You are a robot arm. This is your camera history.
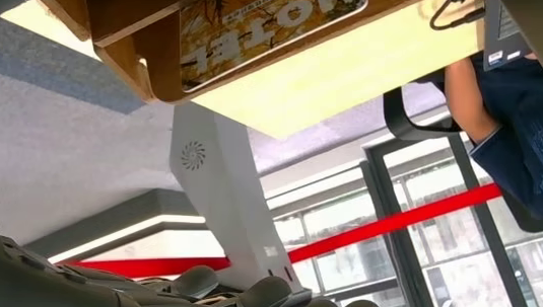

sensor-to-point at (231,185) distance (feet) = 5
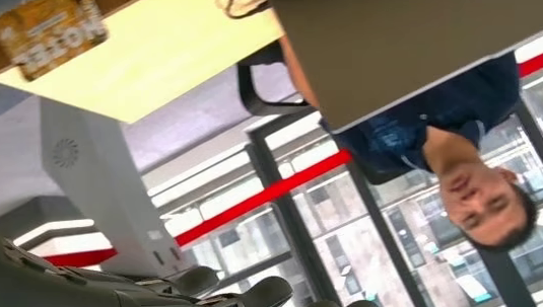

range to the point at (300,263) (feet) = 12
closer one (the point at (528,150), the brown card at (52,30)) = brown card at (52,30)
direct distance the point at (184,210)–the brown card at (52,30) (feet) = 14
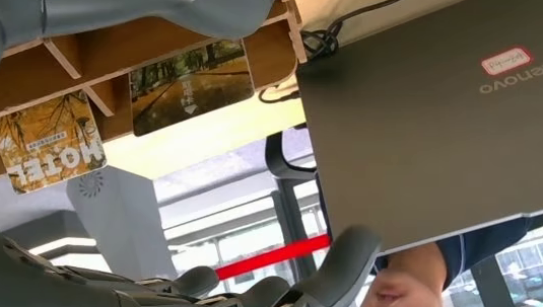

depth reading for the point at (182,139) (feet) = 2
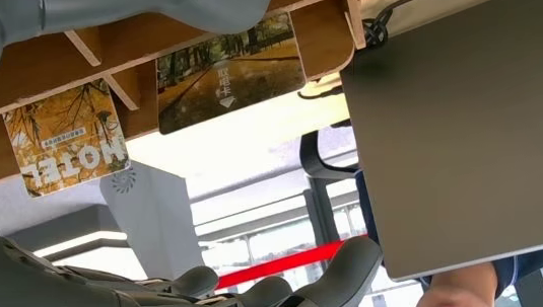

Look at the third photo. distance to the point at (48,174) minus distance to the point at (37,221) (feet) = -10
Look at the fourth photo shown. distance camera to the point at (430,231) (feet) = 1
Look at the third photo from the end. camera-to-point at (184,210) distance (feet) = 15
